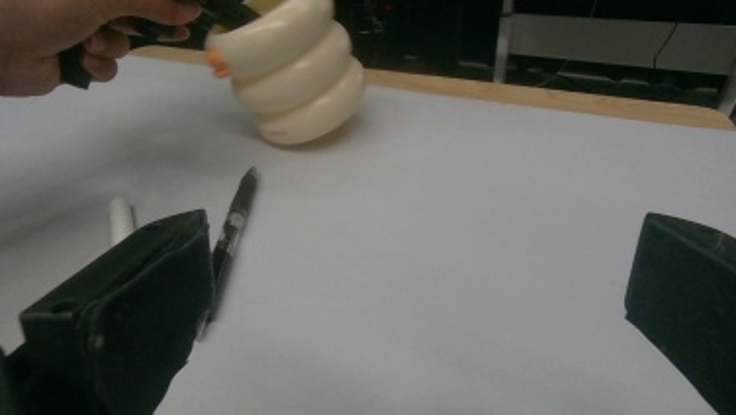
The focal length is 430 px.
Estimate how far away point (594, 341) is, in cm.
19.8
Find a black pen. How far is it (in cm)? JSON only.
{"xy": [224, 251], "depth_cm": 24.6}
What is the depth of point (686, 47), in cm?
137.2
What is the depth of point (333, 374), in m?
0.19
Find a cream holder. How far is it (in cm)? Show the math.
Location: (290, 65)
Edges: (233, 93), (347, 36)
Span in the image = √((347 − 233)² + (93 − 36)²) = 127 px
True span ≈ 9.6 cm
Depth = focal length × true span ÷ span in the image = 430 × 9.6 ÷ 127 = 32.5 cm
